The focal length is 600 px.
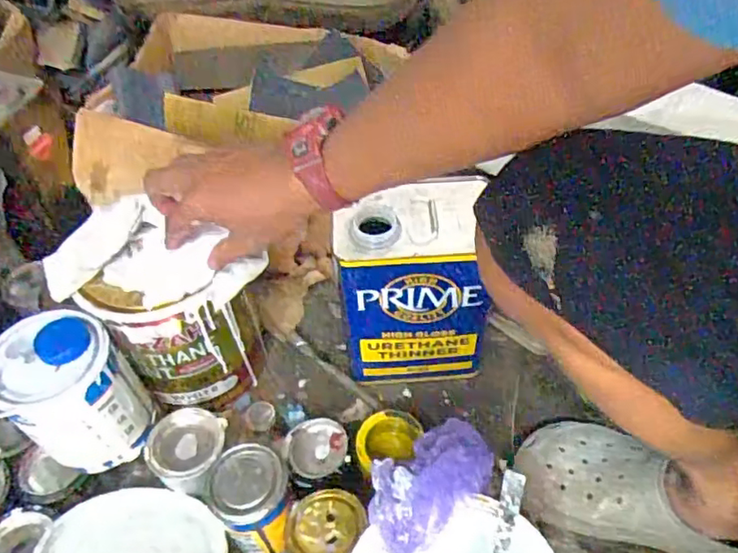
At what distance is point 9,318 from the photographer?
0.703 meters

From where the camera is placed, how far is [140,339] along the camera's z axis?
599 millimetres

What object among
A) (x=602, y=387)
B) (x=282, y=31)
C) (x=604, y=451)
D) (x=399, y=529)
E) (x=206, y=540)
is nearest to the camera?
(x=602, y=387)

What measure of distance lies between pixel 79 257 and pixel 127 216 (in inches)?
2.52

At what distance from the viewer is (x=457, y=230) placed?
0.574 m

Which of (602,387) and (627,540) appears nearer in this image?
(602,387)

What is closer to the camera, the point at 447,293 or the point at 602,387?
the point at 602,387

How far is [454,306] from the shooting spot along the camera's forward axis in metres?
0.616

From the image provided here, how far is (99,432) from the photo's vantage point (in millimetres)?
589

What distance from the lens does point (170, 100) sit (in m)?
0.634

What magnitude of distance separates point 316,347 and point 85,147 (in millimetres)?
372

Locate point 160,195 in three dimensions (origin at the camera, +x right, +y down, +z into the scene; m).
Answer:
(-0.180, -0.070, 0.538)

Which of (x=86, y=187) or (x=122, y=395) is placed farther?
(x=86, y=187)

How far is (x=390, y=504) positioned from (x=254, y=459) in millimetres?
163

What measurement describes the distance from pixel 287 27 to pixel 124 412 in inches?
25.00

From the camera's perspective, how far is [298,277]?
2.572 feet

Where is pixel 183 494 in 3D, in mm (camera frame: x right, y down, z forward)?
(-183, 217, 615)

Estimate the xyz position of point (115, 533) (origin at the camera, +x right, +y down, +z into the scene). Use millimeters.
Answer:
(-227, 232, 562)

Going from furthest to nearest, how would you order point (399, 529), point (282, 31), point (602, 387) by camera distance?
point (282, 31) > point (399, 529) > point (602, 387)

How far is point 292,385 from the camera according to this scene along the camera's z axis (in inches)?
30.33

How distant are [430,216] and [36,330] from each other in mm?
375

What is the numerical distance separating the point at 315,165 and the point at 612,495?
0.439 metres

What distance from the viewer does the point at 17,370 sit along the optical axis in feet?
1.790
